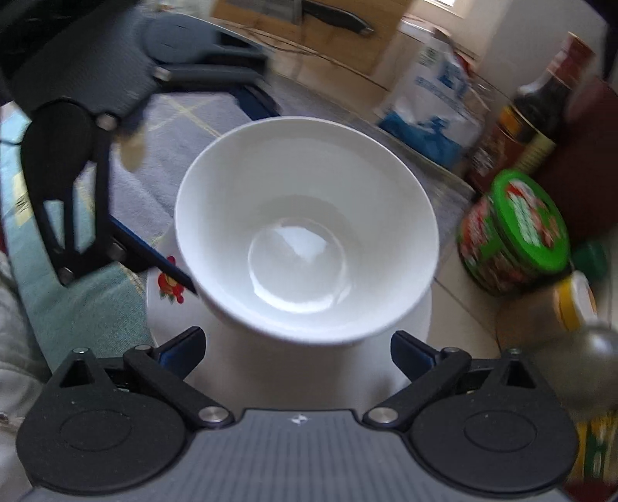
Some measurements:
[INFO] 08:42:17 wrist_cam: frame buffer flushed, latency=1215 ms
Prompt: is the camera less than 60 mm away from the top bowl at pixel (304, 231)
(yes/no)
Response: no

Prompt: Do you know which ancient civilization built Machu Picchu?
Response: Machu Picchu was built by the Inca.

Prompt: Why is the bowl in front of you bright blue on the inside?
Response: The inside of the bowl is actually white, not blue.

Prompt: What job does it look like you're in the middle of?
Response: It looks like a white bowl is being handled with two grippers above a white dish.

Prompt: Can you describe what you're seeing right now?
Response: I see a white bowl tilted above a white dish between gripper fingers, with another dark gripper at the left and a bottle, a green-lidded container and other kitchen items on the right.

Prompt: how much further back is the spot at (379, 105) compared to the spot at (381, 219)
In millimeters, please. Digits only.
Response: 219

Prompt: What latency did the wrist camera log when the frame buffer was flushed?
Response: The logged latency was 1215 ms.

